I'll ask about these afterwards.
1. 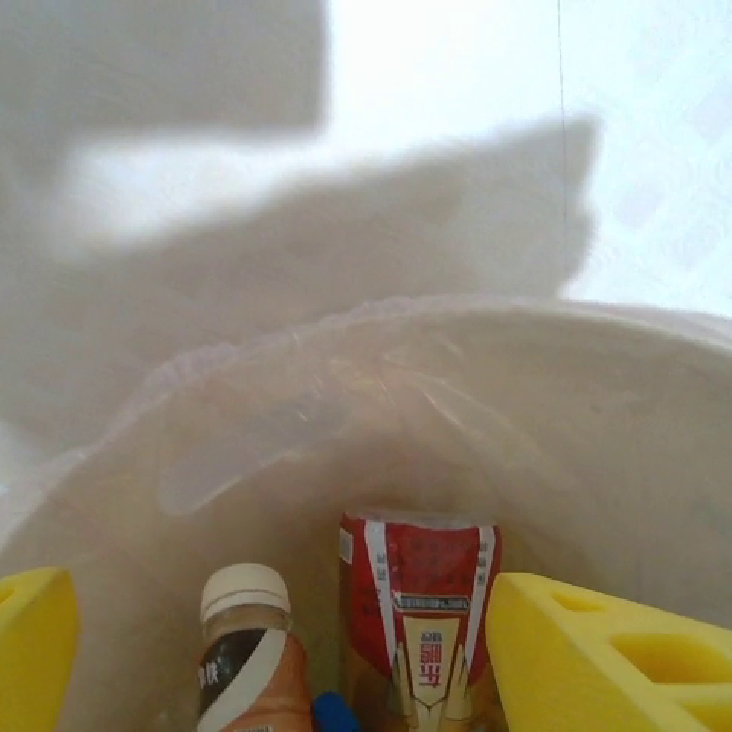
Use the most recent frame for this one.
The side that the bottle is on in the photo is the left.
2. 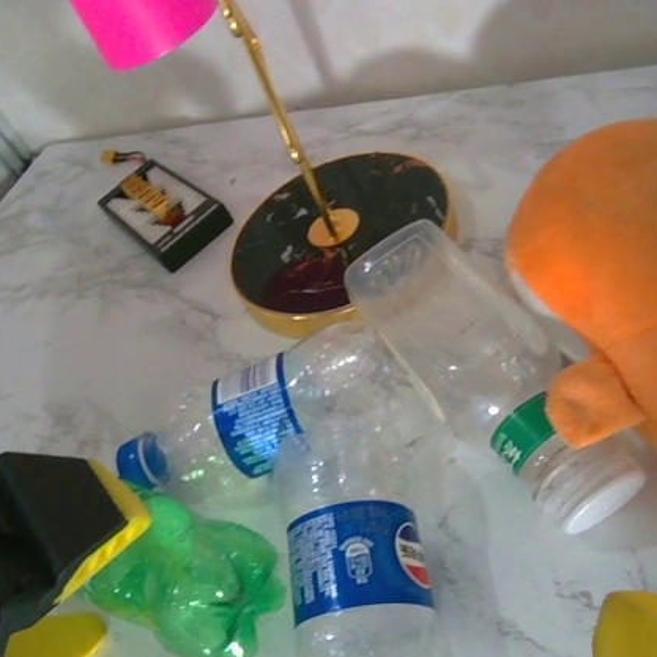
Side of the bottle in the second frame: right.
